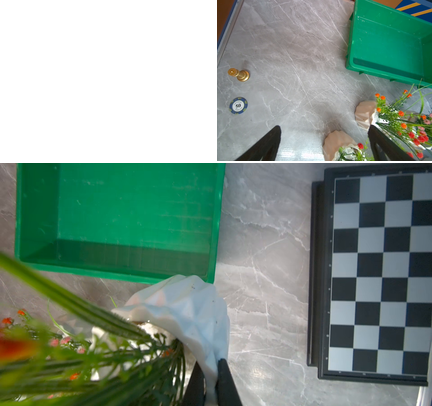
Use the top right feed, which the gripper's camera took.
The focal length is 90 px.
Q: What is the direct line distance between the surface at (244, 60) and the blue poker chip @ (238, 105)?
A: 0.119 meters.
Q: Next: the surface at (254, 148) or the surface at (247, 72), which is closer to the camera?
A: The surface at (254, 148).
Q: Which sits further from the lens, the surface at (244, 60) or the surface at (278, 129)?
A: The surface at (244, 60).
Q: What's the depth to the blue poker chip @ (238, 105)?
A: 0.242 meters.
Q: What is the depth value of the surface at (366, 55)?
A: 0.340 meters.
Q: Are the camera and the surface at (395, 113) separated by more than 0.09 meters?
A: Yep.
Q: I'd like the distance from the camera to the surface at (321, 71).
A: 0.299 meters.
Q: From the surface at (395, 113), how far is the surface at (366, 55)?
A: 0.228 meters.
